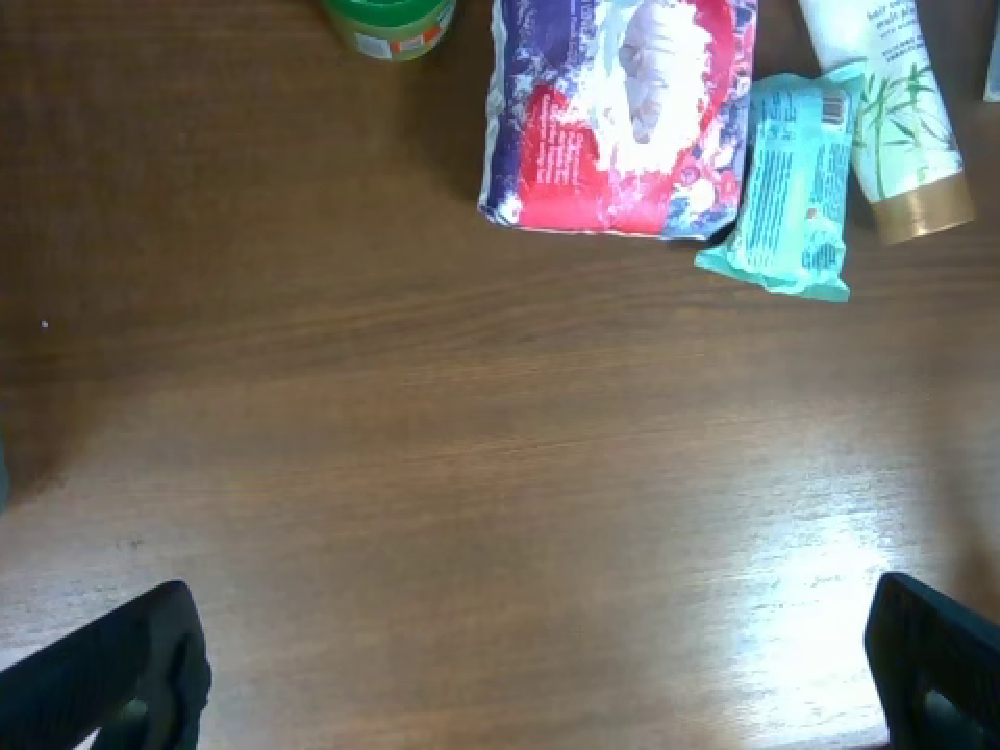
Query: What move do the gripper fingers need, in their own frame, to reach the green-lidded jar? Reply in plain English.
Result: To land the fingertips on the green-lidded jar, translate the gripper 2.6 in left, 3.1 in up and 10.3 in forward.
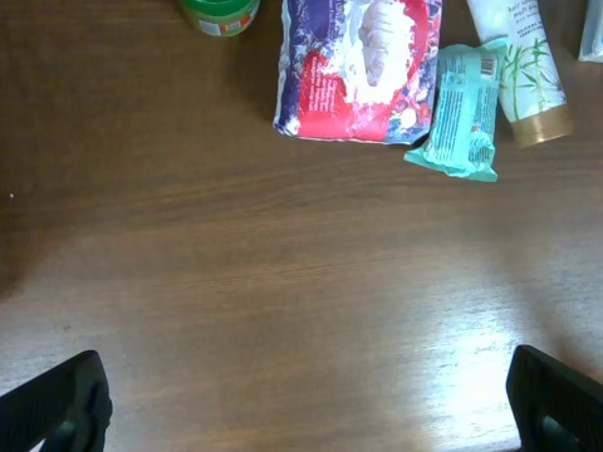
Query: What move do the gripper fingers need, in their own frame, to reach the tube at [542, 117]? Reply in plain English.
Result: To land the fingertips on the tube at [542, 117], translate the gripper 8.0 in right, 0.1 in up and 11.5 in forward.
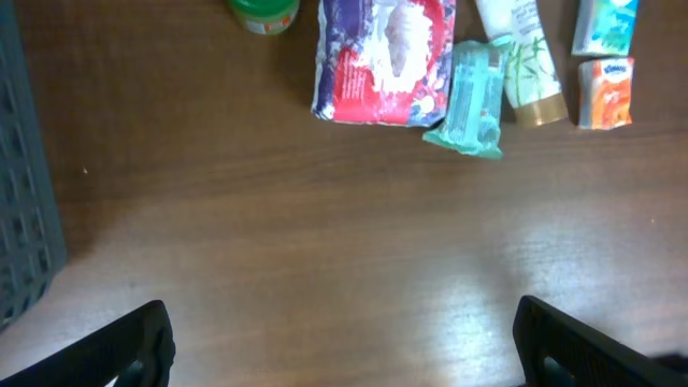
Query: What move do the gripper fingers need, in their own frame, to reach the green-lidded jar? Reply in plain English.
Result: To land the fingertips on the green-lidded jar, translate the gripper 2.6 in left, 3.1 in up and 10.0 in forward.
